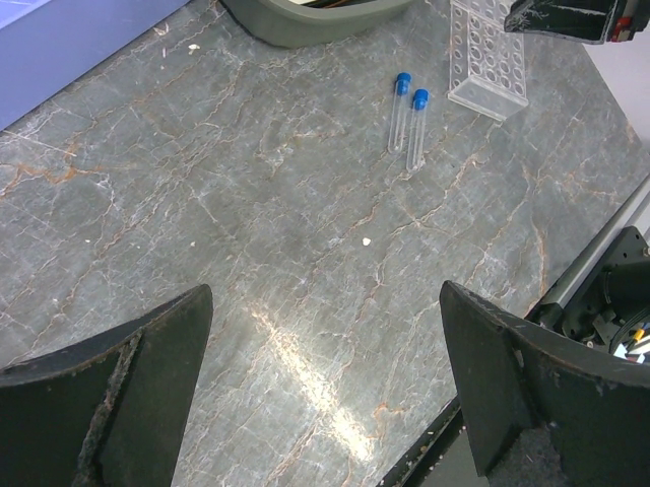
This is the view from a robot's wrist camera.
Can you tell if the point at (543, 80) is closer to the camera than the point at (336, 456)?
Answer: no
How far is the point at (479, 342) from me, looking through this camera? Reply in plain English.
Answer: The point at (479, 342) sits about 11.1 cm away.
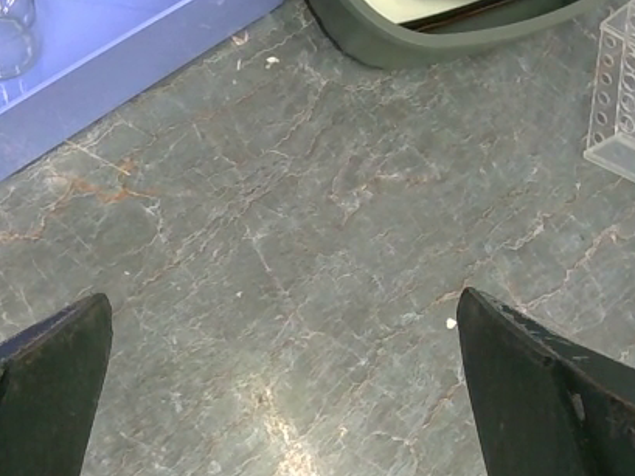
Can you tell if the point at (163, 320) is closer to the camera than the point at (458, 202)?
Answer: yes
How far is the point at (246, 293) from me, looking through this camera? Reply in plain English.
Answer: The point at (246, 293) sits about 34.6 cm away.
